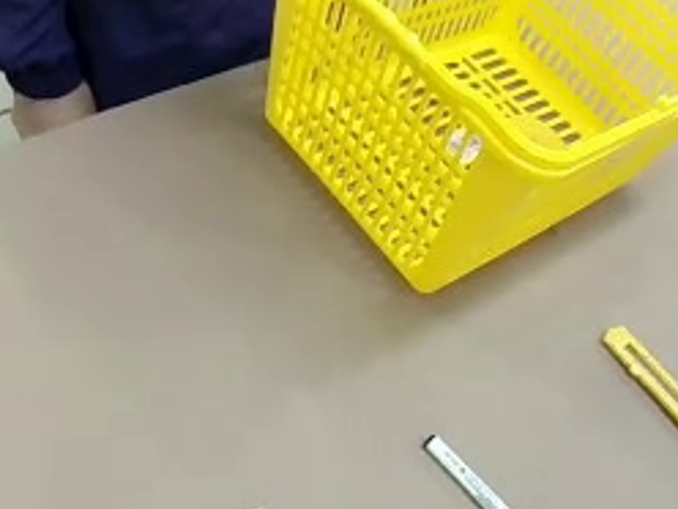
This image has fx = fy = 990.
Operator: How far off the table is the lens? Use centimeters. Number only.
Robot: 52.0
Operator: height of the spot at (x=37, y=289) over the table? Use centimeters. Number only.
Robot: 0.0
